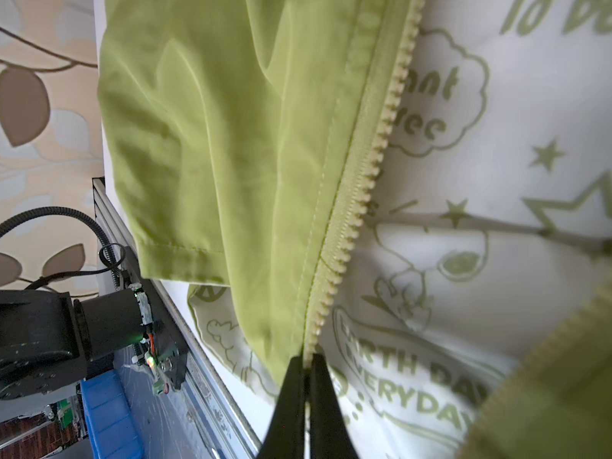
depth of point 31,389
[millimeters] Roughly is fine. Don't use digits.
Two hundred forty millimetres
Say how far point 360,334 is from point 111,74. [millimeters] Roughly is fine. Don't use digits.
Two hundred millimetres
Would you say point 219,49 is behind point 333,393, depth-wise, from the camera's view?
Yes
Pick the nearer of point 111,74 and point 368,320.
Point 368,320
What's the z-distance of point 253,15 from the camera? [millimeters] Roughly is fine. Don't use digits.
One hundred one millimetres
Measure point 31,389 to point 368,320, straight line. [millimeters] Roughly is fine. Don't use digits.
Three hundred twenty-five millimetres
